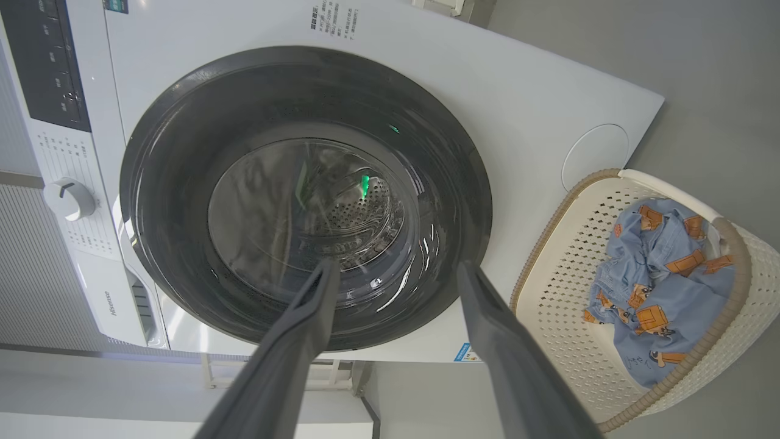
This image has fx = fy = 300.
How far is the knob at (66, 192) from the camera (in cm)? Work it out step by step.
Actual size ~ 5.3 cm
Edges: (62, 177), (75, 220)
Apparent size = sqrt((75 - 62)**2 + (220 - 177)**2) = 45 px
Depth = focal length * actual size / apparent size = 300 * 5.3 / 45 = 35.3 cm
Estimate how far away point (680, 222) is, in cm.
31.3
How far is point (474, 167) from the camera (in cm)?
34.6
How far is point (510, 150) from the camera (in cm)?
39.0
